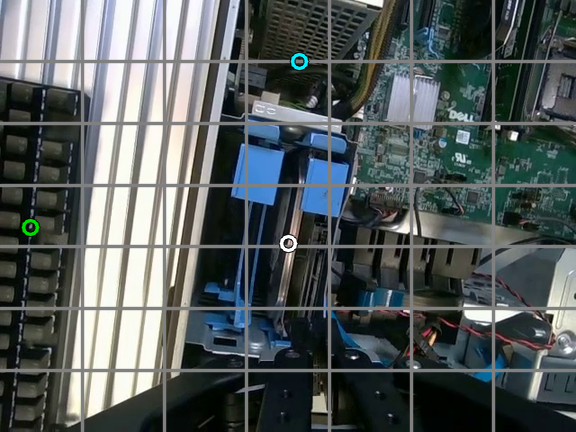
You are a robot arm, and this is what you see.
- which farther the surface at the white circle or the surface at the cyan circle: The surface at the cyan circle.
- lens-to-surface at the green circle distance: 11 in.
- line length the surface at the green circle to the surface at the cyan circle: 9 in.
